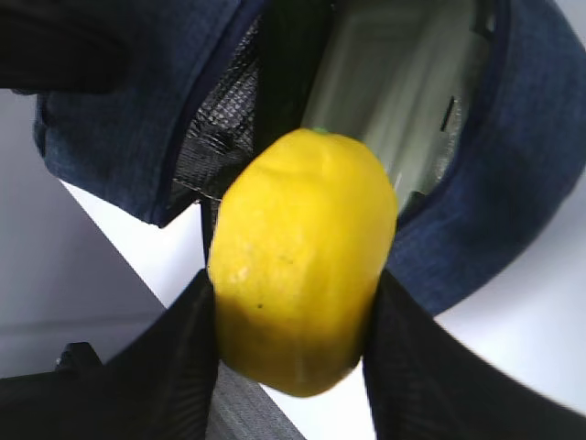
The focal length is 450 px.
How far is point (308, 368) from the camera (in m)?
0.10
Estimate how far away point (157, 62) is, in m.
0.16
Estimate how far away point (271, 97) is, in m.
0.28
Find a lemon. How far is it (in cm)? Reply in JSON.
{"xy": [304, 236], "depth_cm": 10.0}
